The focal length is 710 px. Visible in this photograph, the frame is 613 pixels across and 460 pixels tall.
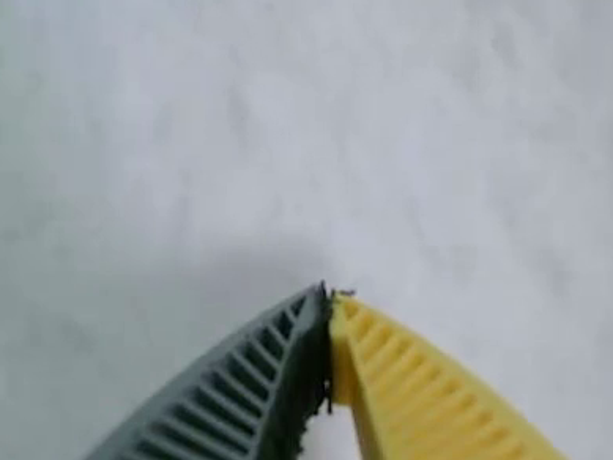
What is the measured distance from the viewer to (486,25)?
139mm

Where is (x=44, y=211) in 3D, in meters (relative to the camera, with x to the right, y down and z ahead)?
(-0.053, -0.004, 0.151)

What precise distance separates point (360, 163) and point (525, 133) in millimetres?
33

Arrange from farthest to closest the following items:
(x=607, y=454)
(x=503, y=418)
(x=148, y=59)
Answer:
(x=148, y=59) > (x=607, y=454) > (x=503, y=418)

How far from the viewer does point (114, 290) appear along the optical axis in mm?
147

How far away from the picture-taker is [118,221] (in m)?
0.148

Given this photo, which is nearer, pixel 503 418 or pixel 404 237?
pixel 503 418

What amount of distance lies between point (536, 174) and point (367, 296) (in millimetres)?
41

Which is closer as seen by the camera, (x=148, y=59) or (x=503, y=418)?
(x=503, y=418)

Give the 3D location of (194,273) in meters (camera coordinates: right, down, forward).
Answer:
(-0.022, 0.009, 0.145)

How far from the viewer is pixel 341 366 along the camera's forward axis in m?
0.117

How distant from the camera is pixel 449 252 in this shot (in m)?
0.137

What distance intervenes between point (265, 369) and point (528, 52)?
81 millimetres

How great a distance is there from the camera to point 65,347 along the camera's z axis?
0.483 feet

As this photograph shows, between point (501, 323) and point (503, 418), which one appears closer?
point (503, 418)

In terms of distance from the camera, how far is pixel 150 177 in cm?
14.8

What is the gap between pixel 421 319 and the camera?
13.7 centimetres

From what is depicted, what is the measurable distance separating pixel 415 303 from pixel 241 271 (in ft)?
0.114

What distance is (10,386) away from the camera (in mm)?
148

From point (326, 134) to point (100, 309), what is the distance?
57 millimetres

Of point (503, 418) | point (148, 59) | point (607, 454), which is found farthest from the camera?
point (148, 59)

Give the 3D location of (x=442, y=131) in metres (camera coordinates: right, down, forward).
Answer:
(0.027, -0.020, 0.139)
